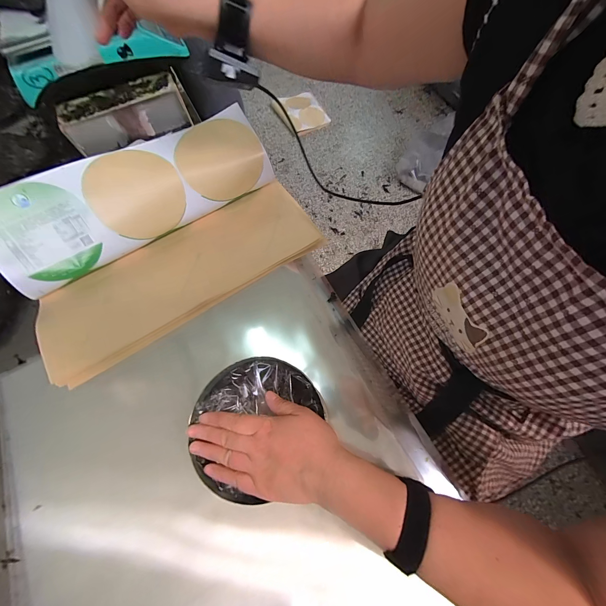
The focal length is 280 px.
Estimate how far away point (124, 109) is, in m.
0.592
